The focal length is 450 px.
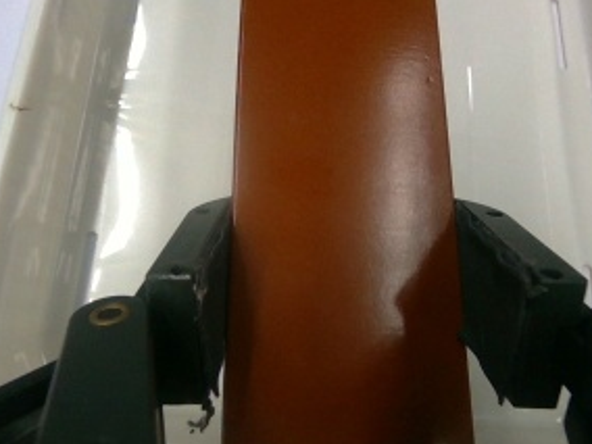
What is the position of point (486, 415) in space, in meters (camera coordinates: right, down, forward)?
(0.059, 0.060, 0.140)

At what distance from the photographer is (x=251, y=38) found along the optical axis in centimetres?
9.8

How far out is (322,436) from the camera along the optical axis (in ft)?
0.26

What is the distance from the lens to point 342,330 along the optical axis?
0.270 ft

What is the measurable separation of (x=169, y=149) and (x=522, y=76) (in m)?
0.14

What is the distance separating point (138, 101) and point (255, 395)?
122 mm

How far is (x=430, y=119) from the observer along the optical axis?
9.4 cm

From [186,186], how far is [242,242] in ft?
0.25

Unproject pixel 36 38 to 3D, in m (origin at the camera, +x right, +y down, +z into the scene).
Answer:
(-0.074, -0.052, 0.127)

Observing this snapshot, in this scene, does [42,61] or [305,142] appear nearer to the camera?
[305,142]

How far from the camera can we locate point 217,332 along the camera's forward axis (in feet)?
0.26

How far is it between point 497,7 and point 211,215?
0.17m

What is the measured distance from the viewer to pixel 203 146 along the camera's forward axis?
162mm

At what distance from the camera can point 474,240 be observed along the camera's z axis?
8.5cm

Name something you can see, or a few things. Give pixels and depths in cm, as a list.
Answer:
- box [340,224]: 8.7 cm

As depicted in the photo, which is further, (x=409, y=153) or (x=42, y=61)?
(x=42, y=61)

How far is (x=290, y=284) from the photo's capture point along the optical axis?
0.08 metres

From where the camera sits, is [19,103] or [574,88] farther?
[574,88]
